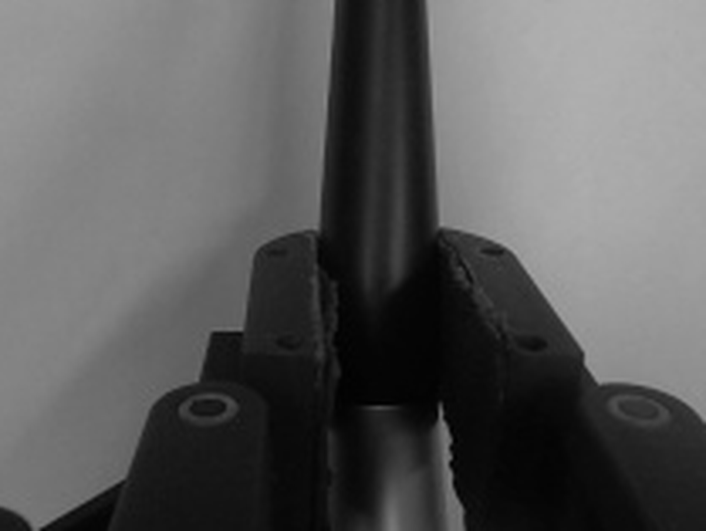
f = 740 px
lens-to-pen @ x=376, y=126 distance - 8.4 centimetres
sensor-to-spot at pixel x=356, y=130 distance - 8.4 centimetres
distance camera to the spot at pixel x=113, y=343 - 13.0 centimetres
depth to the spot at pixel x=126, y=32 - 13.2 centimetres
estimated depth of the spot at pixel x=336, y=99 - 8.7 centimetres
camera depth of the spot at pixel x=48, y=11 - 13.1 centimetres
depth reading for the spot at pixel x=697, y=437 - 6.6 centimetres
